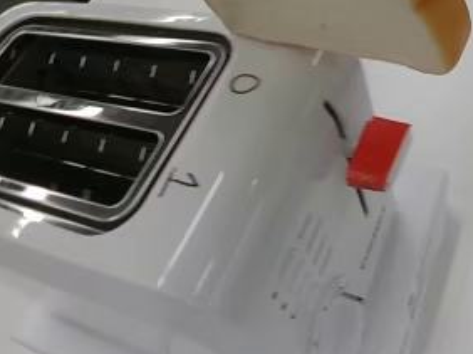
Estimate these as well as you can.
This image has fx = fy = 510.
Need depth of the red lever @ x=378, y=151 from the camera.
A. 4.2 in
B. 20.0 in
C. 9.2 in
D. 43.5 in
C
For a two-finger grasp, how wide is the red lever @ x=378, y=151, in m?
0.020 m.
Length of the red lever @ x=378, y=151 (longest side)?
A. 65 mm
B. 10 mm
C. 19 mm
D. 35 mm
D
